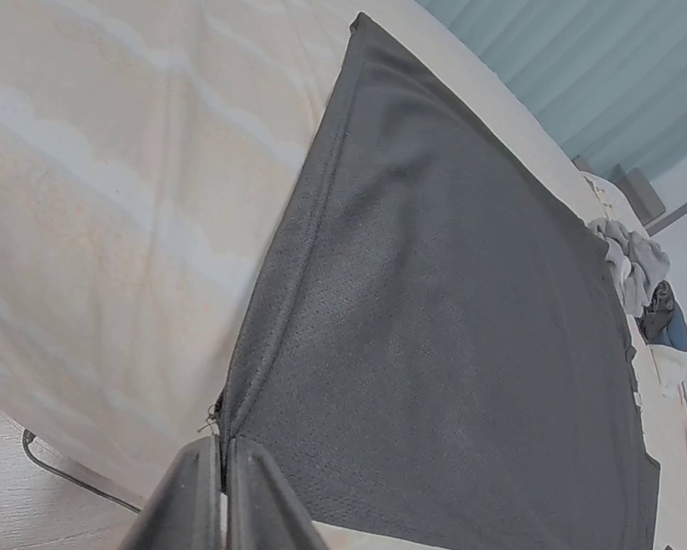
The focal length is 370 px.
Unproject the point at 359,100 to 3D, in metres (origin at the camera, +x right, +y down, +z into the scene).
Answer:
(0.016, -0.120, 0.245)

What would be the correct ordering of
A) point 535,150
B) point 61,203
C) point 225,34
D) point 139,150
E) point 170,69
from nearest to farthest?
point 61,203
point 139,150
point 170,69
point 225,34
point 535,150

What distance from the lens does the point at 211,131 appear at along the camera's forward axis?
0.143 m

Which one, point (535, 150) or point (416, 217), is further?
point (535, 150)

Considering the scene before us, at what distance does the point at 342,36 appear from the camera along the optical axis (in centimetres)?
32.6

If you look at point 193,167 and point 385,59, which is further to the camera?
point 385,59

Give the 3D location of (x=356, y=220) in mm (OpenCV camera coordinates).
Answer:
(7, -26, 180)

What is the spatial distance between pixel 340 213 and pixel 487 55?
1690 millimetres

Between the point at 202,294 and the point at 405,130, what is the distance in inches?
8.43

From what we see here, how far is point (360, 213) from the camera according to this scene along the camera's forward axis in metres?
0.184

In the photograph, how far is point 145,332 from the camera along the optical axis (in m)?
0.109

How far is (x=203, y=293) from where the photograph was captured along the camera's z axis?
117mm

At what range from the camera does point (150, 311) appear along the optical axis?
10.8cm

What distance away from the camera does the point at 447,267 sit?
232mm

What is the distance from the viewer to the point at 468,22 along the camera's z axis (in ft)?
4.494

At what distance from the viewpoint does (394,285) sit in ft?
0.609

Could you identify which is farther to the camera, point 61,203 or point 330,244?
point 330,244

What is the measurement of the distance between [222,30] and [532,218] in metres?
0.359

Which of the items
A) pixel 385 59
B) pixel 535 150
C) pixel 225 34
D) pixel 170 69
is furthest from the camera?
pixel 535 150

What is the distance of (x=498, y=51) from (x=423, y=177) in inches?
62.64

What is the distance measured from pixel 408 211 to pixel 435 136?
0.412 ft

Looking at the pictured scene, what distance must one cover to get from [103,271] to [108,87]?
0.262 feet

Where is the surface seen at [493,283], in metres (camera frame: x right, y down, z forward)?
(0.110, 0.007, 0.272)
